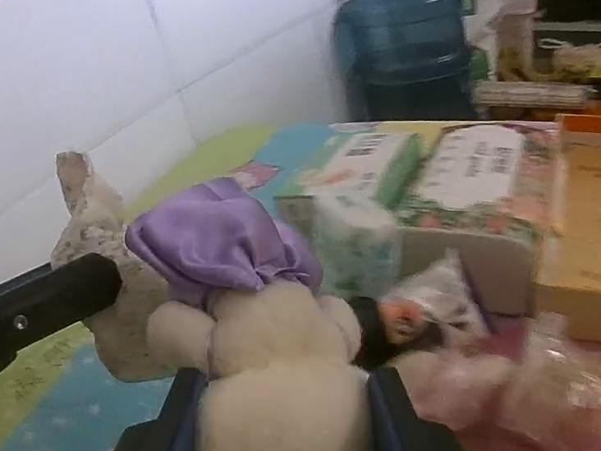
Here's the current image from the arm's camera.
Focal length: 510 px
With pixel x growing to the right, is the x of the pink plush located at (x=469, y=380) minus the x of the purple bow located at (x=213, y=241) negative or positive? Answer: positive
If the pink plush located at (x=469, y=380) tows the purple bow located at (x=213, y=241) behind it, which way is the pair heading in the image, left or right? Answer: right
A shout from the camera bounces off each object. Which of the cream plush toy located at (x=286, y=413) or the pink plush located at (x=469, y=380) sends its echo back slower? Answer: the pink plush
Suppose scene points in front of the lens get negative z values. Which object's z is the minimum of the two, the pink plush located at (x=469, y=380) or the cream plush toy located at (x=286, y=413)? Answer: the pink plush
